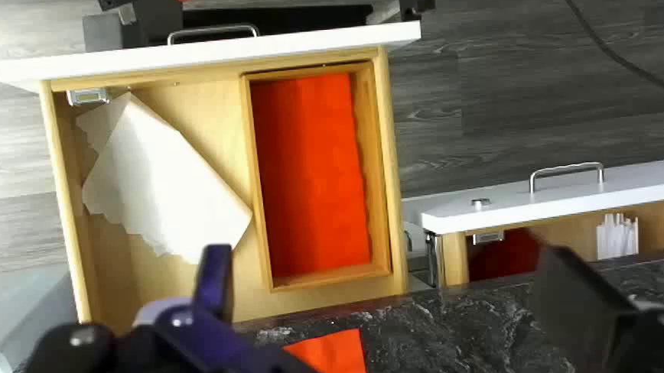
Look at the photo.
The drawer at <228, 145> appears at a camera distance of 0.69m.
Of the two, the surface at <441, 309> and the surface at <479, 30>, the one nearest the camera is the surface at <441, 309>.
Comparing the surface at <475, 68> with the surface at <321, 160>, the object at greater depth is the surface at <475, 68>.
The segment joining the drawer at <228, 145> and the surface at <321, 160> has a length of 0.12m.
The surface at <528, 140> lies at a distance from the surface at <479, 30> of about 0.33m.
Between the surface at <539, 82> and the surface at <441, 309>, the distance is 1.17m.
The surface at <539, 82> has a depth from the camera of 1.61m.
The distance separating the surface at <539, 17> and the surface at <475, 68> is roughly 0.23m.
